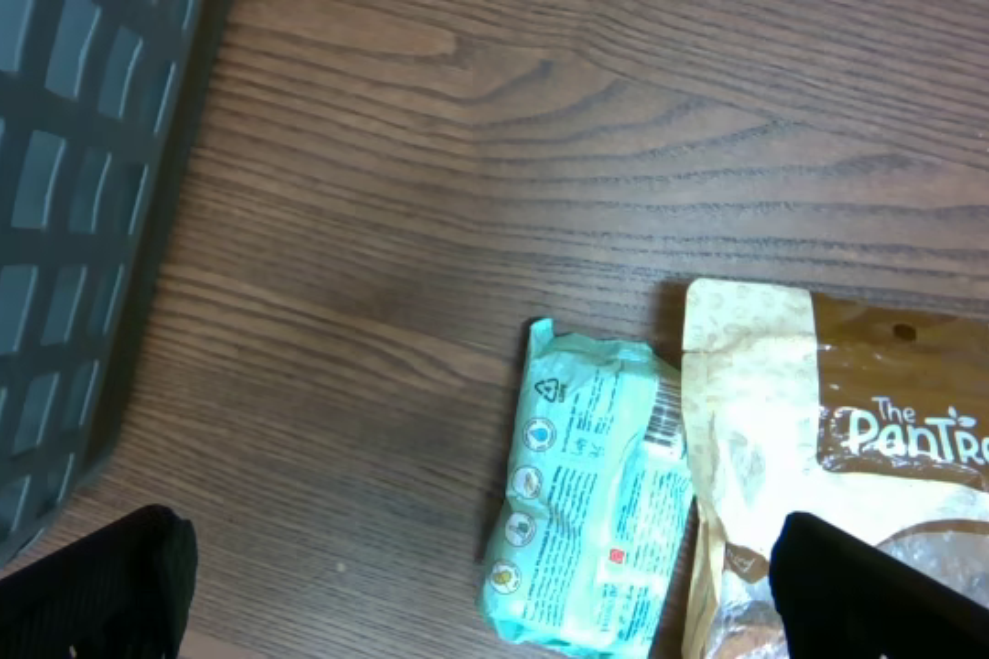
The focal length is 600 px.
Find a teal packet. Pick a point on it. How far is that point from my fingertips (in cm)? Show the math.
Where the fingertips would meet: pixel (468, 541), depth ~ 9.5 cm
Teal packet: pixel (588, 533), depth ~ 22.6 cm
Ahead = object depth - fingertip depth = 22.6 - 9.5 = 13.1 cm
Right of the fingertips ~ 4.4 cm
Down from the fingertips ~ 4.3 cm
Distance = sqrt(ahead**2 + right**2 + down**2) = sqrt(13.1**2 + 4.4**2 + 4.3**2) = 14.5 cm
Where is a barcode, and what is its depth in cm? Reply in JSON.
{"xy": [662, 436], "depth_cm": 22.7}
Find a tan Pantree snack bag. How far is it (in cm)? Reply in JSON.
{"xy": [872, 412], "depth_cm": 19.3}
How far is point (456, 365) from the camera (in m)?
0.25
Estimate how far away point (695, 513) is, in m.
0.24
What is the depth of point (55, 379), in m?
0.20
